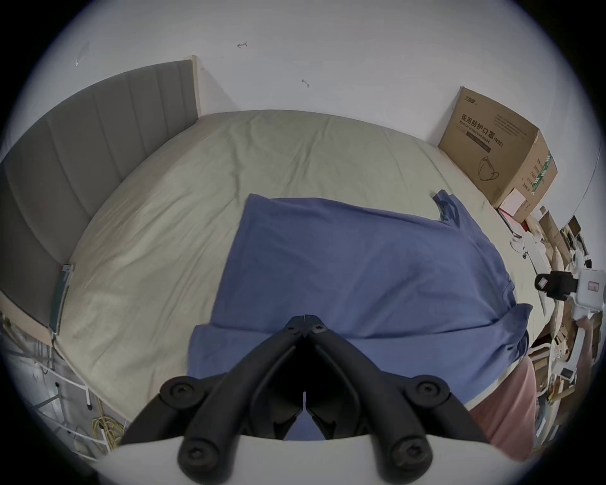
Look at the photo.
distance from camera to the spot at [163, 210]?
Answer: ~10.9 inches
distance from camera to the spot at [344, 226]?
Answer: ~11.6 inches
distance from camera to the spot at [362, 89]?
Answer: ~26.6 inches
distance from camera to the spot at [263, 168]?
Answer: ~14.9 inches
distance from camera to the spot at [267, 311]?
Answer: ~7.7 inches
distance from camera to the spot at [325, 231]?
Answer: ~11.2 inches
